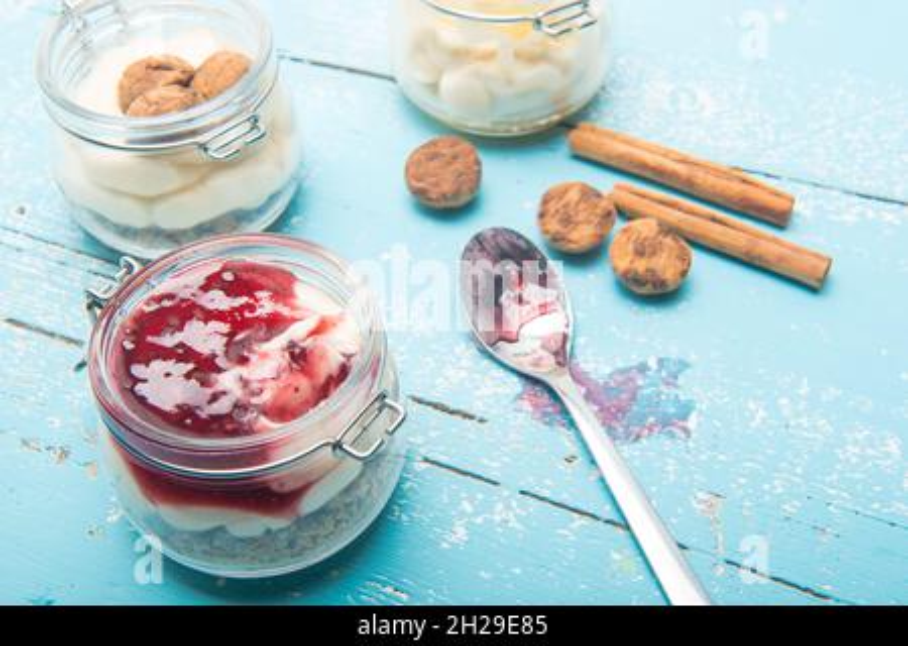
### Can you tell whether the brown amaretti cookie at column 650, row 259 is broader than 1 centimetre? True or false?
true

### Is the glass jar at column 251, row 469 more than 4 centimetres in width? True or false?
true

### Of the cinnamon stick at column 683, row 172 and the metal wire clasp at column 366, row 424, which sits deeper in the scene?
cinnamon stick

### How wide must the gripper open to fit around the cinnamon stick at column 683, row 172? Use centimeters. No need to be exact. Digits only.
1

